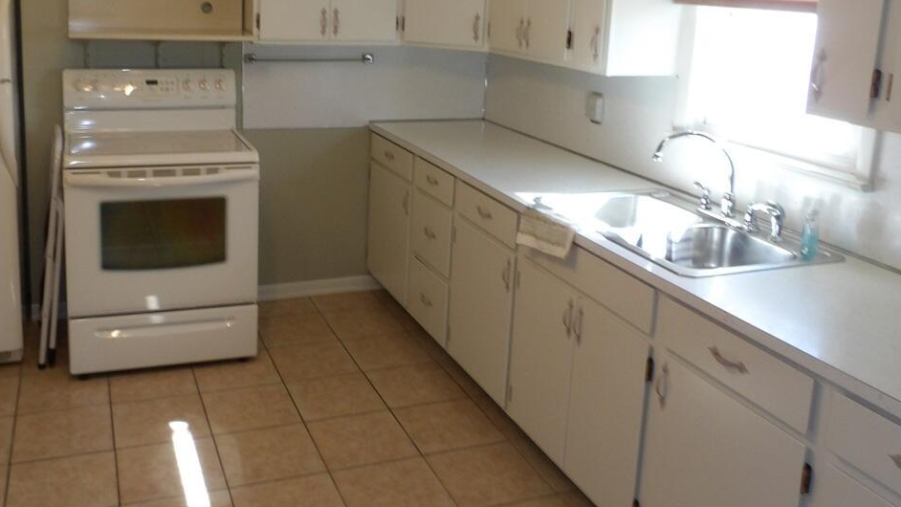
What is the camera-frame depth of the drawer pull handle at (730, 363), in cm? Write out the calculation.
Opposite edges: (708, 351), (748, 373)
True size across the line of sight ≈ 10.7 cm
Size in the image = √((748 - 708)² + (373 - 351)²) = 46 px
Focal length ≈ 820 px
Distance from the camera = focal length · true size / size in the image = 820 · 10.7 / 46 = 190.7 cm
